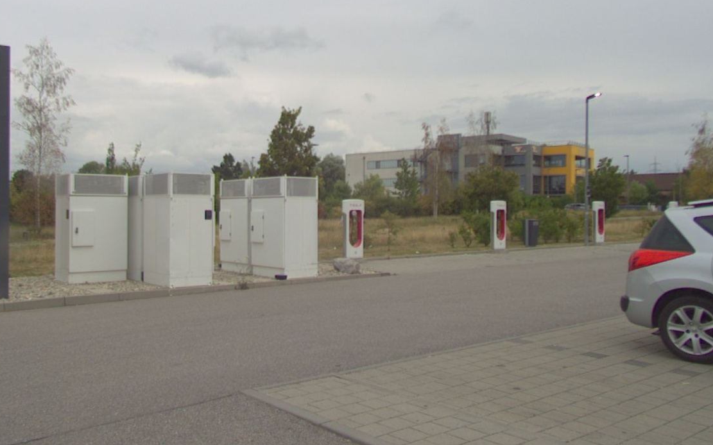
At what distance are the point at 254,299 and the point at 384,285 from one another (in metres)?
3.50

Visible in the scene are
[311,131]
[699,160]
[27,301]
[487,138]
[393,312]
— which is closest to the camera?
[393,312]

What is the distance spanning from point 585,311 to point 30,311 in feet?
28.6

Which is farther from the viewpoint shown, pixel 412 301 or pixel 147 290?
pixel 147 290

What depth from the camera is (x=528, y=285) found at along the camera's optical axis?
45.4 ft

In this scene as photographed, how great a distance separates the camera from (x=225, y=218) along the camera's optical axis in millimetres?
15723

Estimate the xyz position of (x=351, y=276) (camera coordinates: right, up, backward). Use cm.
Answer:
(-16, -124, -1546)

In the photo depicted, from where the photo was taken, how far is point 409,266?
1948 cm

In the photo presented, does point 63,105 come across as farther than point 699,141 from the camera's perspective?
No

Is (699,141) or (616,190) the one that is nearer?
(616,190)

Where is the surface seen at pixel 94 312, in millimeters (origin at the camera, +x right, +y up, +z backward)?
(-4364, -1463, -10219)

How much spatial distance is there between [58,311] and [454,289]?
744 cm

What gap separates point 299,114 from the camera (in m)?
28.5

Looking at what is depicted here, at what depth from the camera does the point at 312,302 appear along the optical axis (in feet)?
36.3

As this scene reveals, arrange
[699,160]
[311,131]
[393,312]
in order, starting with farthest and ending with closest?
[699,160] > [311,131] > [393,312]

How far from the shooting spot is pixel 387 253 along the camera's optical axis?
24069mm

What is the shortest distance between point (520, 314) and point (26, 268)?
13194mm

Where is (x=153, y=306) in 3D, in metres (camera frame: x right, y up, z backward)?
(-3.57, -1.44, -10.94)

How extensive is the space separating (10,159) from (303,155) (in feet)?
62.2

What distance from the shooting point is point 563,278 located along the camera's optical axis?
15519 millimetres

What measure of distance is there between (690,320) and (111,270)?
10490 mm

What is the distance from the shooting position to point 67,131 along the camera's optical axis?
93.7 feet

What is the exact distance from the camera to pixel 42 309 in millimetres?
10329
